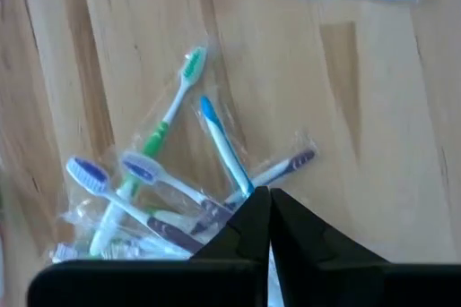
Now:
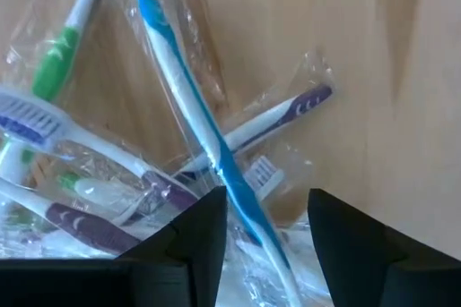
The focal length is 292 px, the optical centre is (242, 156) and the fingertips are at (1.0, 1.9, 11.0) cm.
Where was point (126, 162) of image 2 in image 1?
[191, 194]
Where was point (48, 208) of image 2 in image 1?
[147, 219]
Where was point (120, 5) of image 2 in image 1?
[193, 109]
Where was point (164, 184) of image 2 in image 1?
[214, 207]
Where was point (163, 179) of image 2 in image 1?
[215, 205]
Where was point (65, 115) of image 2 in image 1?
[160, 166]
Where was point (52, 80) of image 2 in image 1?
[155, 148]
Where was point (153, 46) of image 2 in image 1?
[211, 130]
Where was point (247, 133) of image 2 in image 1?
[263, 179]
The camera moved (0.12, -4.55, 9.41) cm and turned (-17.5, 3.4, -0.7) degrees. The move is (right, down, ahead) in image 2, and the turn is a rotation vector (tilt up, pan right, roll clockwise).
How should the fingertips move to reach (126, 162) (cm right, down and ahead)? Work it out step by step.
In image 1: (191, 194)
Lens distortion: small
With the camera's turn undone = (191, 194) rotated by (17.5, -3.4, 0.7) degrees = (172, 103)
Parallax in y = 103 − 162 = -59 px
Pixels from centre = 103 − 156 = -53 px
Depth = (focal length × move down − pixels from centre × move ahead) / parallax = (292 × (-4.55) − (-53) × 9.41) / (-59) = (-1328.6 − (-498.73)) / (-59) = -829.87 / (-59) = 14.1 cm
Right of the camera = (x − centre x) × depth / focal length = (126 − 242) × 14.1 / 292 = -5.6 cm
Down from the camera = (y − centre y) × depth / focal length = (162 − 156) × 14.1 / 292 = 0.3 cm
Offset = (right, down, depth) − fingertips = (-5.6, 0.3, 14.1) − (1.0, 1.9, 11.0) = (-6.6, -1.6, 3.1) cm
Between the fingers? no
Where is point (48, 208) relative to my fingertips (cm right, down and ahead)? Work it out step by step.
In image 1: (147, 219)
Lens distortion: small
With the camera's turn undone = (147, 219) rotated by (17.5, -3.4, 0.7) degrees = (129, 128)
Parallax in x = 129 − 48 = 81 px
Pixels from centre = 129 − 242 = -113 px
Depth = (focal length × move right − pixels from centre × move ahead) / parallax = (292 × 0.12 − (-113) × 9.41) / 81 = (35.04 − (-1063.33)) / 81 = 1098.37 / 81 = 13.6 cm
Right of the camera = (x − centre x) × depth / focal length = (48 − 242) × 13.6 / 292 = -9.0 cm
Down from the camera = (y − centre y) × depth / focal length = (208 − 156) × 13.6 / 292 = 2.4 cm
Offset = (right, down, depth) − fingertips = (-9.0, 2.4, 13.6) − (1.0, 1.9, 11.0) = (-10.0, 0.5, 2.6) cm
Between the fingers? no
